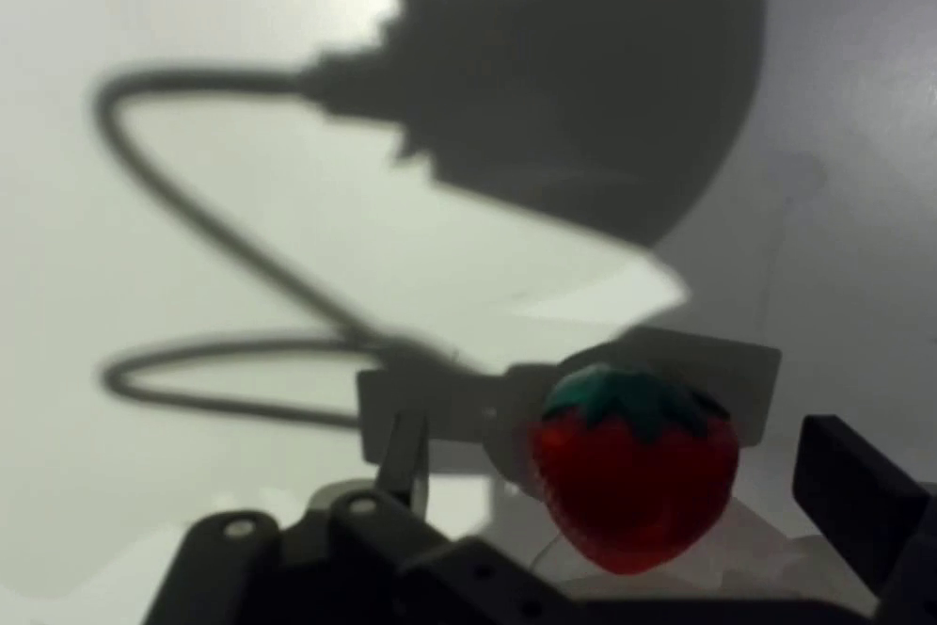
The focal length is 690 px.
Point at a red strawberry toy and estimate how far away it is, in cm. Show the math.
Location: (634, 439)
Endpoints: (536, 426), (721, 513)
Apparent size = sqrt((721 - 536)^2 + (513 - 426)^2) = 204 px
True size ≈ 4.6 cm
Depth = focal length * true size / apparent size = 690 * 4.6 / 204 = 15.6 cm
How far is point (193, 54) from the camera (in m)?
0.153
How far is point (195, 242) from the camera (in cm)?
17.0
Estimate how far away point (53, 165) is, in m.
0.165
